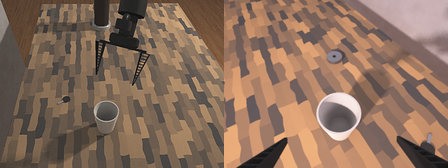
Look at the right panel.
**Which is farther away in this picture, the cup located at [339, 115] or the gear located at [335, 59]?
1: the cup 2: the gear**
2

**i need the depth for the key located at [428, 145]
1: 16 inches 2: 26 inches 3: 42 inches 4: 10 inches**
4

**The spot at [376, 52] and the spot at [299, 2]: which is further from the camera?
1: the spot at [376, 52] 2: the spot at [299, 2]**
2

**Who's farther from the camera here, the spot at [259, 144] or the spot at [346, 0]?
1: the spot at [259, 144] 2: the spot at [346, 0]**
2

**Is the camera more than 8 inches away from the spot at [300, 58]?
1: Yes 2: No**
1

